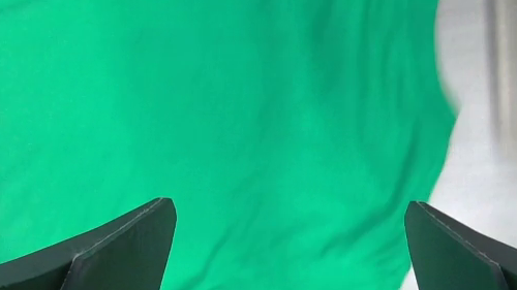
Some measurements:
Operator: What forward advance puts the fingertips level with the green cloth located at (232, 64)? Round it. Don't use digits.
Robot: Sixteen centimetres.
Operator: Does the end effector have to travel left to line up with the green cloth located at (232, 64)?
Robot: Yep.
